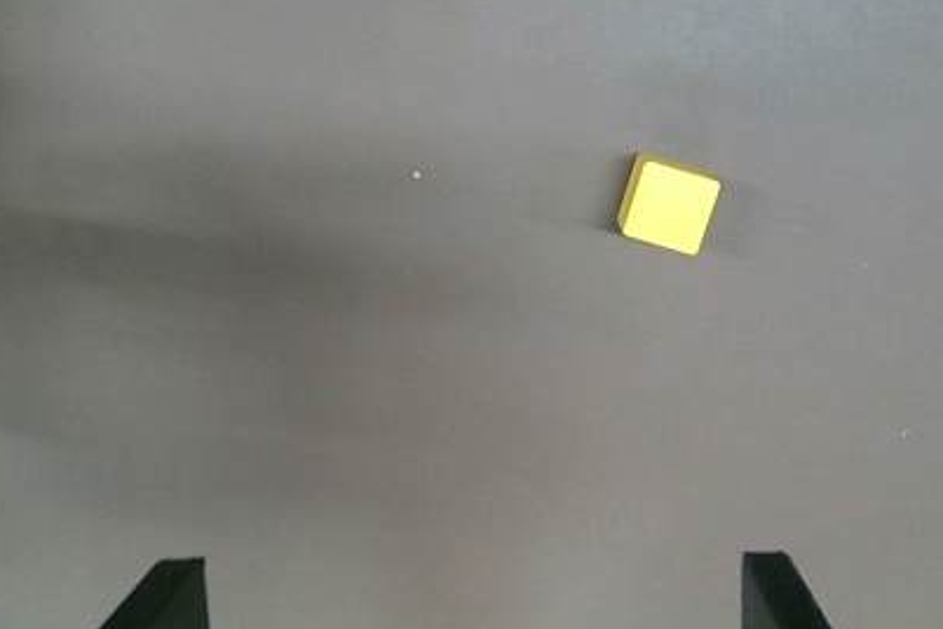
<question>Where does the yellow block at pixel (667, 200) sit, left or right, with respect to the gripper?</question>
<answer>right</answer>
<question>State the up/down offset of the yellow block at pixel (667, 200) from the gripper's pointing line in the end effector's frame.</question>
<answer>3.8 cm up</answer>
<question>How far forward, along the gripper's axis, is the yellow block at pixel (667, 200) from the tips of the jaws?</question>
<answer>about 40.8 cm</answer>
